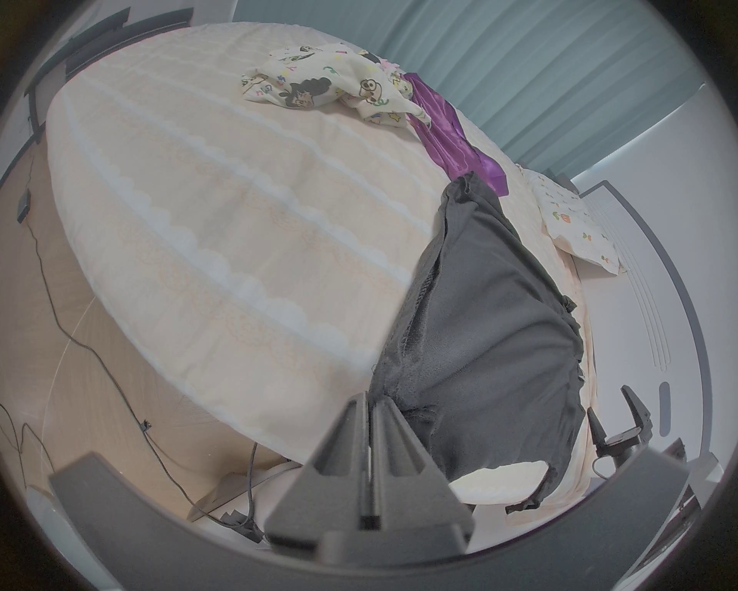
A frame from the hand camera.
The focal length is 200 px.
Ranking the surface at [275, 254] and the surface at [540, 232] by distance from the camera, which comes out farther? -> the surface at [540, 232]
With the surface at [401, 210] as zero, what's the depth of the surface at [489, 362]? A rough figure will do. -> I'd say -3 cm.
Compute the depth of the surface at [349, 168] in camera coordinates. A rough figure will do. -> Its depth is about 19 cm.
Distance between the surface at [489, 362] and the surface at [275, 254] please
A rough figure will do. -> roughly 20 cm
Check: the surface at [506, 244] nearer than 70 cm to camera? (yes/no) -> yes
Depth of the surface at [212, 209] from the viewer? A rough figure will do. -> Somewhere near 11 cm.
